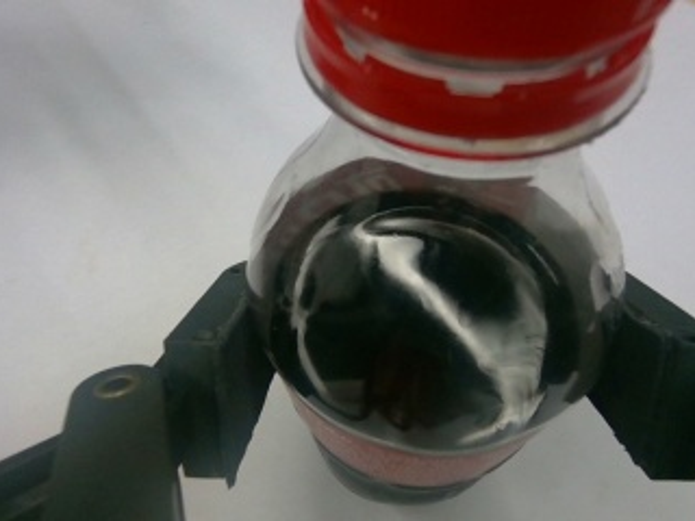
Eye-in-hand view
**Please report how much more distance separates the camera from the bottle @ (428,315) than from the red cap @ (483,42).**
2.4 cm

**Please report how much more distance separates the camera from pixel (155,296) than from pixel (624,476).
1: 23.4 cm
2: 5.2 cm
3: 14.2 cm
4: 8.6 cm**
2

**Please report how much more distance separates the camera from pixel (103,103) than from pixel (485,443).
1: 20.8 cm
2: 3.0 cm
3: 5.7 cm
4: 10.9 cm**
1

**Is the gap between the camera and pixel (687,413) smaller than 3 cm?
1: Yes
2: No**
2

